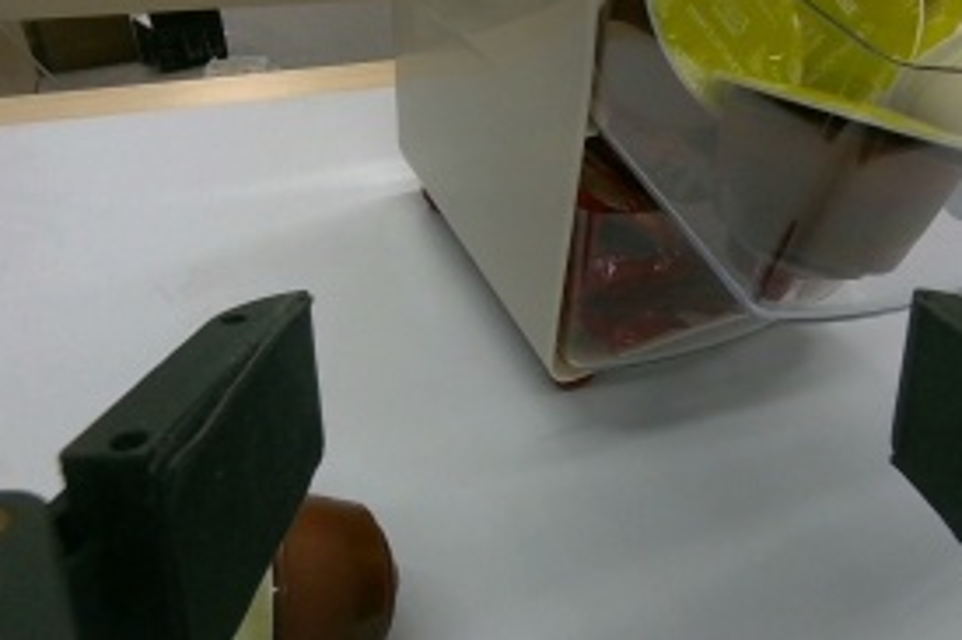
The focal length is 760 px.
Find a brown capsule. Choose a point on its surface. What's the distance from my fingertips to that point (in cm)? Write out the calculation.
Where the fingertips would meet: at (614, 327), depth ≈ 11.4 cm
Brown capsule: at (327, 592), depth ≈ 15.8 cm
Forward = object depth − fingertip depth = 15.8 − 11.4 = 4.4 cm
Right of the fingertips ≈ -5.6 cm
Down from the fingertips ≈ 5.9 cm
Total distance = √(forward² + right² + down²) = √(4.4² + (-5.6)² + 5.9²) = 9.2 cm
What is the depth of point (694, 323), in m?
0.246
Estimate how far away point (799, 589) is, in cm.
20.8
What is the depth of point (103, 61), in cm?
197.9
